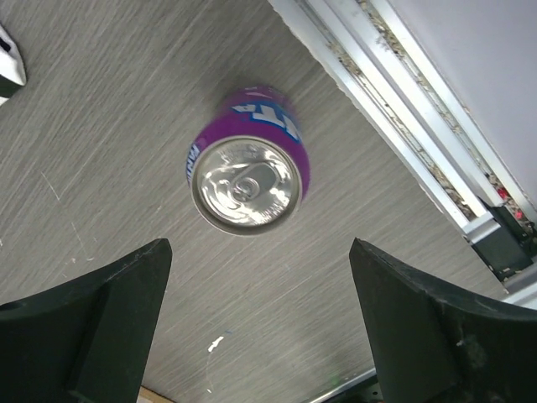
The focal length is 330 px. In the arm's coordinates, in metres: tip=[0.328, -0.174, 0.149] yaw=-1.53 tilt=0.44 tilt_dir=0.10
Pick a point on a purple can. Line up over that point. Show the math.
Purple can: pixel (245, 176)
Where the gripper would land: (261, 222)
Offset right in the picture ≈ -0.007 m
Offset up in the picture ≈ 0.025 m
Picture right, in the arm's axes = (cos(yaw), sin(yaw)) = (cos(-1.53), sin(-1.53)) = (0.041, -0.999)
Picture up, in the arm's axes = (-sin(yaw), cos(yaw)) = (0.999, 0.041)
Move = offset right * picture right + offset up * picture up = -0.007 * (0.041, -0.999) + 0.025 * (0.999, 0.041) = (0.025, 0.008) m
Target = tip + move = (0.328, -0.174) + (0.025, 0.008) = (0.353, -0.166) m
Distance to move = sqrt(0.025^2 + 0.008^2) = 0.026 m
Lined up to begin with (within 0.02 m)? 0.026 >= 0.02, so no
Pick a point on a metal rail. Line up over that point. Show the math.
Metal rail: pixel (419, 117)
Where the gripper would land: (261, 222)
Offset right in the picture ≈ 0.134 m
Offset up in the picture ≈ 0.027 m
Picture right, in the arm's axes = (cos(yaw), sin(yaw)) = (cos(-1.53), sin(-1.53)) = (0.041, -0.999)
Picture up, in the arm's axes = (-sin(yaw), cos(yaw)) = (0.999, 0.041)
Move = offset right * picture right + offset up * picture up = 0.134 * (0.041, -0.999) + 0.027 * (0.999, 0.041) = (0.032, -0.133) m
Target = tip + move = (0.328, -0.174) + (0.032, -0.133) = (0.360, -0.307) m
Distance to move = sqrt(0.032^2 + (-0.133)^2) = 0.137 m
Lined up to begin with (within 0.02 m)? 0.137 >= 0.02, so no
